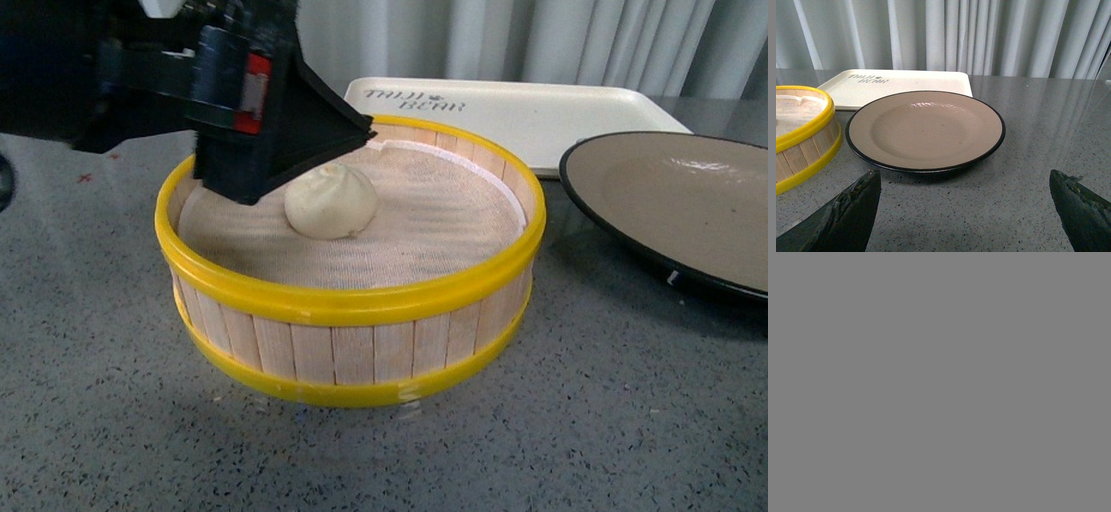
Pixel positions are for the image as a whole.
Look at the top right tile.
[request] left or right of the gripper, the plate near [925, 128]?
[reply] Left
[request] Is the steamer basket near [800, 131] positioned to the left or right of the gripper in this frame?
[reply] Left
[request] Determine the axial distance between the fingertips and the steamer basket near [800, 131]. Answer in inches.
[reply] 5.1 in
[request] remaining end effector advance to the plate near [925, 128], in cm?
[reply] 21.7 cm
